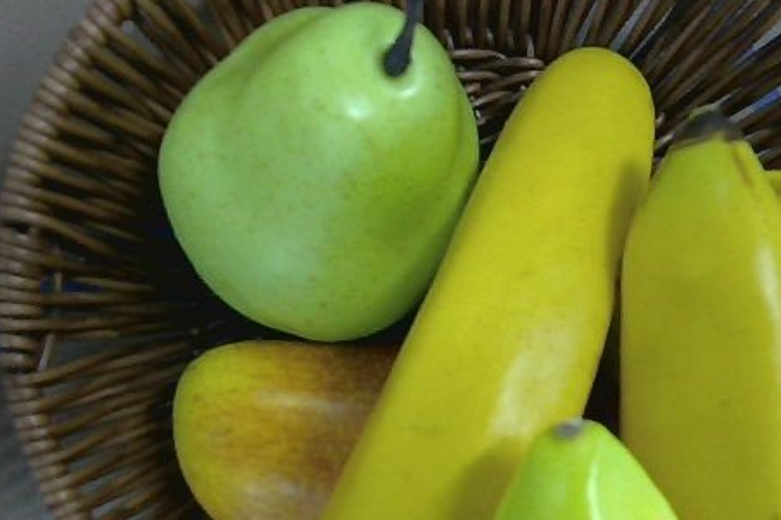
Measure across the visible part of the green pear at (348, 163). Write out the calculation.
True size ≈ 6.9 cm
Endpoints: (176, 237), (472, 112)
Size in the image = √((472 - 176)² + (237 - 112)²) = 321 px
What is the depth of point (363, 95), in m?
0.143
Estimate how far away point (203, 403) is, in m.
0.179
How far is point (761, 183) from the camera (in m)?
0.154
